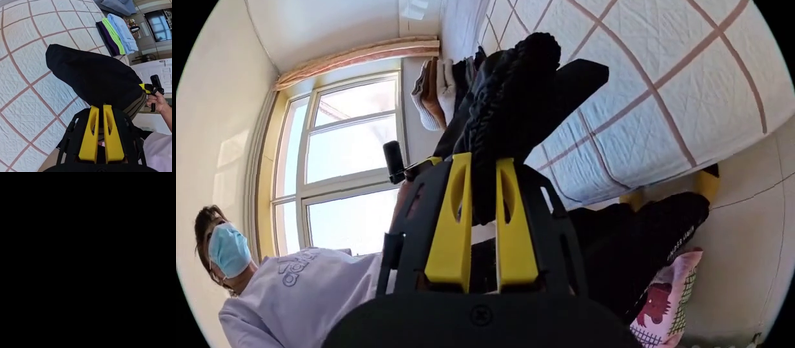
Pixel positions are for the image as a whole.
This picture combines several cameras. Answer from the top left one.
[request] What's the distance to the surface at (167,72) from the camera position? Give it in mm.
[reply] ~1518 mm
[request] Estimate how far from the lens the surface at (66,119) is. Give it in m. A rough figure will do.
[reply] ~0.42 m
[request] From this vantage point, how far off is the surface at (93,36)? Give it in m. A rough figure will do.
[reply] ~0.66 m
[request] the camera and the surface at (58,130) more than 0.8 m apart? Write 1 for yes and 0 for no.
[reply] 0
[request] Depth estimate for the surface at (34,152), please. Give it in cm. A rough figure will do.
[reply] ~28 cm
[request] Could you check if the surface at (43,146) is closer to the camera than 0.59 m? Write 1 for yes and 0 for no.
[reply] 1
